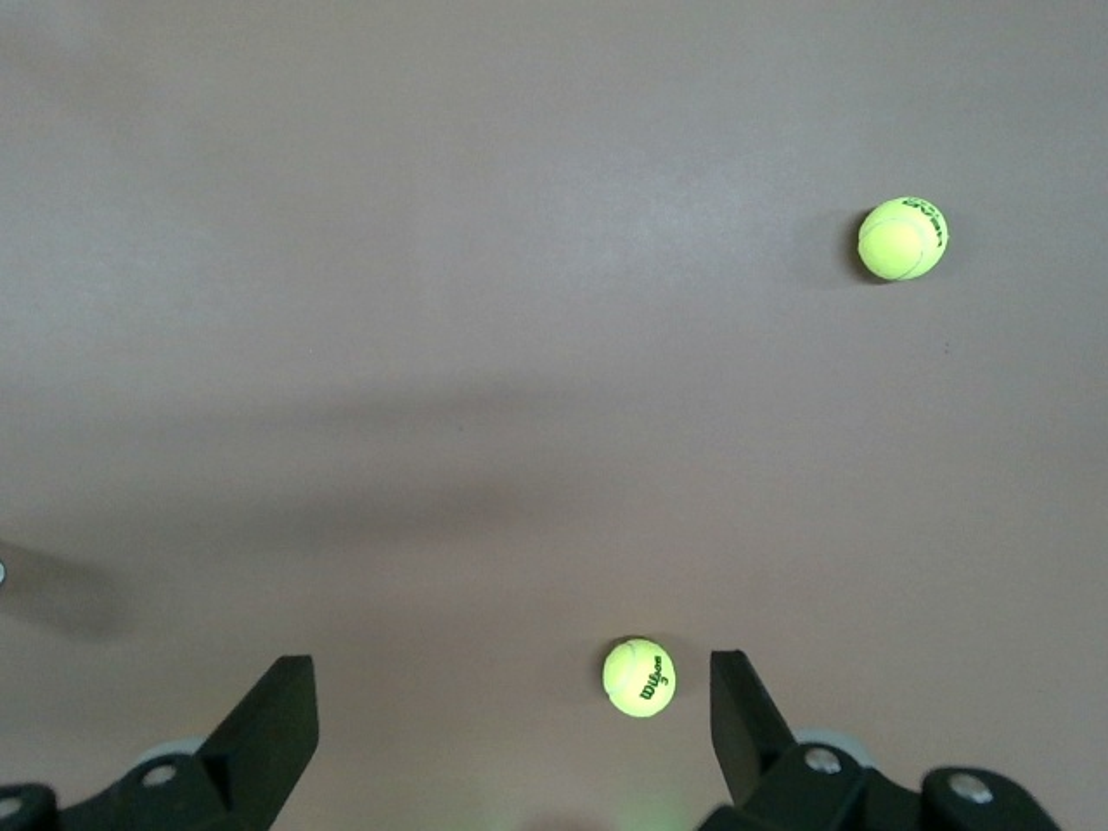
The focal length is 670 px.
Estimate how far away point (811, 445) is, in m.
0.621
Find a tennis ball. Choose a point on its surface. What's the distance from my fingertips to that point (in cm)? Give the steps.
Where the fingertips would meet: at (513, 662), depth ≈ 16.4 cm
Tennis ball: at (902, 234), depth ≈ 53.0 cm
Forward = object depth - fingertip depth = 53.0 - 16.4 = 36.6 cm
Right of the fingertips ≈ 28.6 cm
Down from the fingertips ≈ -20.6 cm
Distance = sqrt(forward^2 + right^2 + down^2) = sqrt(36.6^2 + 28.6^2 + (-20.6)^2) = 50.8 cm
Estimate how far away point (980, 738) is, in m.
0.671
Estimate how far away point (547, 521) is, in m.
0.641
